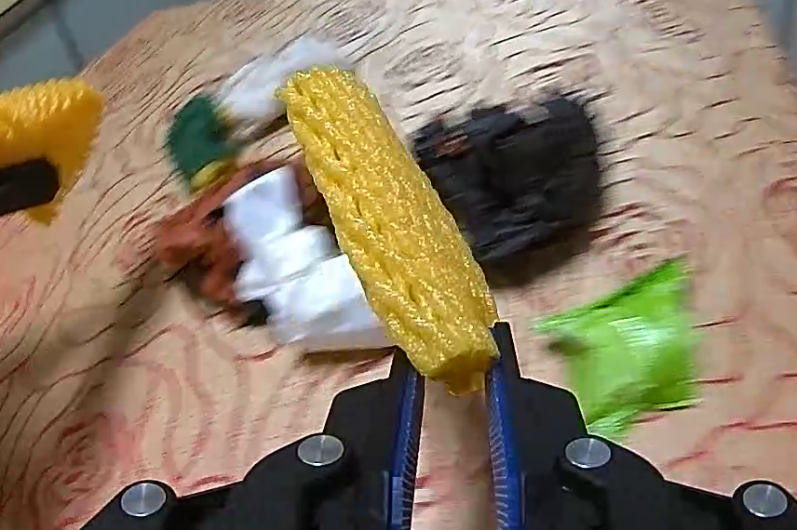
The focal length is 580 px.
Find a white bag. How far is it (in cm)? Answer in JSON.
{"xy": [297, 269], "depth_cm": 20.2}
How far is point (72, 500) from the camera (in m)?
0.172
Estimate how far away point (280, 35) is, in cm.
46.8
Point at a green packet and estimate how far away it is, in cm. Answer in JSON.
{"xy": [623, 343], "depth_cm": 18.5}
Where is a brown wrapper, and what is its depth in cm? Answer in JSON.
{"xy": [195, 245], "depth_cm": 22.1}
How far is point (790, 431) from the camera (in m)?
0.169
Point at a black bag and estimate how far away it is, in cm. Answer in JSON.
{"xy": [516, 176], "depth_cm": 21.4}
